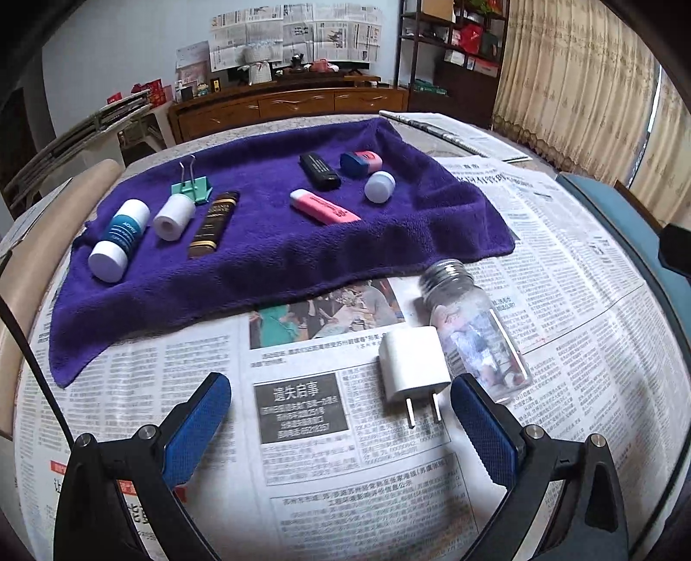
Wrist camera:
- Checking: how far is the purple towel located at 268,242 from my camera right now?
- 13.2 centimetres
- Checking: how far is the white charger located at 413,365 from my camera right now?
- 10.6 centimetres
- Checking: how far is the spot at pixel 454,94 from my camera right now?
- 169.1 centimetres
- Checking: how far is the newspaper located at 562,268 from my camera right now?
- 18.2 centimetres
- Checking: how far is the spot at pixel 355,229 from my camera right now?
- 14.1 centimetres
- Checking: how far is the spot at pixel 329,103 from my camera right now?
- 156.3 centimetres
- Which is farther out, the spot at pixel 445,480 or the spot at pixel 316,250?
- The spot at pixel 316,250
